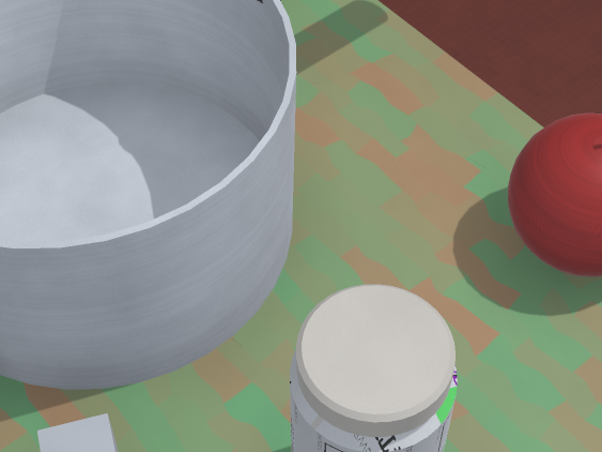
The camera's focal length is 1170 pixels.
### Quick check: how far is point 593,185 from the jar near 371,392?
18 cm

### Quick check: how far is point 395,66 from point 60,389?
26 cm

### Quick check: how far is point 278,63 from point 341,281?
11 cm

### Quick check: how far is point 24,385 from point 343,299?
19 cm

